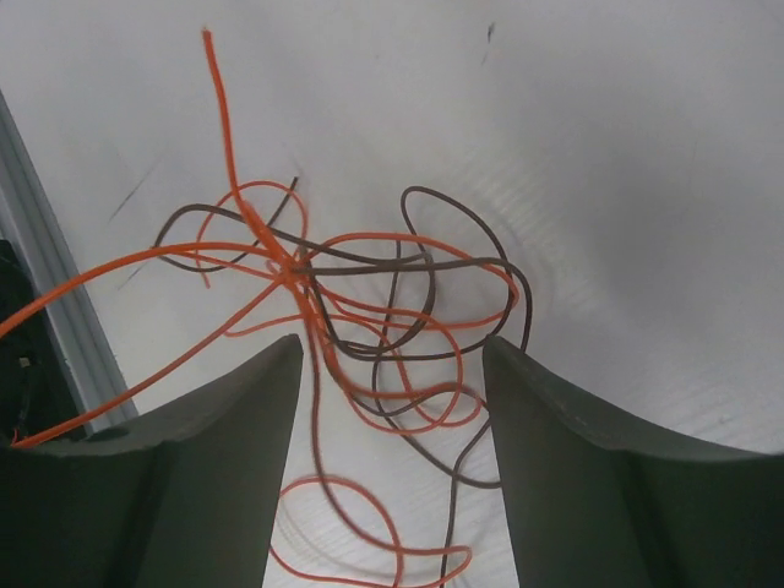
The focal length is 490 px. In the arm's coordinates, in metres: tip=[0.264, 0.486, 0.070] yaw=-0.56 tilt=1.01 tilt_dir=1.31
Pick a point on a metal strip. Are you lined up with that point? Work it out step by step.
Metal strip: at (28, 223)
Spot straight below the gripper: (449, 344)
Gap right in the image: about -0.300 m
Gap up in the image: about 0.077 m
Image right, in the arm's axes = (cos(yaw), sin(yaw)) = (cos(-0.56), sin(-0.56)) = (0.847, -0.531)
Image up, in the arm's axes = (-sin(yaw), cos(yaw)) = (0.531, 0.847)
Move = gap right * image right + gap up * image up = -0.300 * (0.847, -0.531) + 0.077 * (0.531, 0.847) = (-0.213, 0.225) m
New position = tip + move = (0.264, 0.486) + (-0.213, 0.225) = (0.051, 0.711) m
Distance to move = sqrt((-0.213)^2 + 0.225^2) = 0.310 m
Lined up (within 0.02 m)? 0.310 >= 0.02, so no
